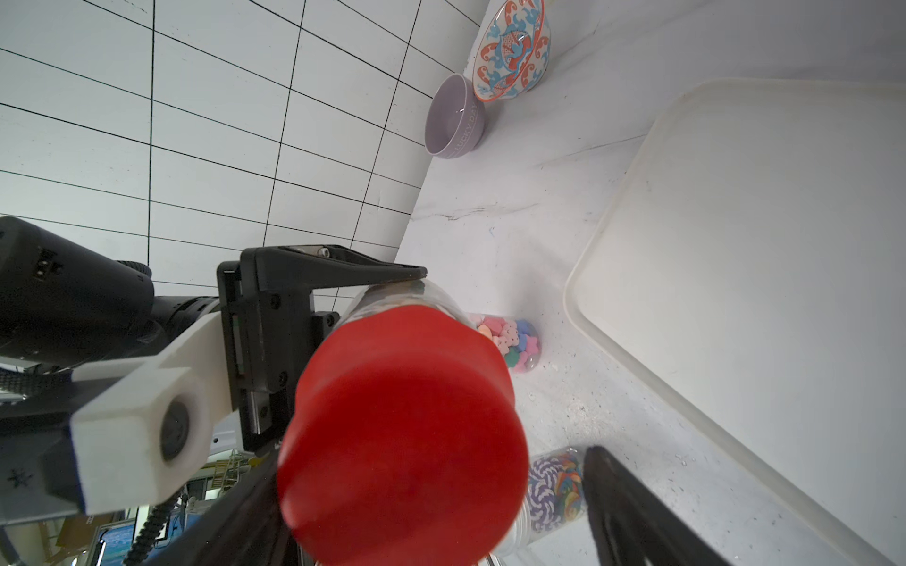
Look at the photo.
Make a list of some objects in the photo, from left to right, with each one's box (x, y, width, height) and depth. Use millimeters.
- purple bowl: [425, 74, 60, 85]; 523 mm
- jar of colorful candy: [469, 314, 72, 59]; 353 mm
- colorful patterned bowl: [472, 0, 78, 102]; 446 mm
- jar of colorful candy: [492, 447, 95, 109]; 259 mm

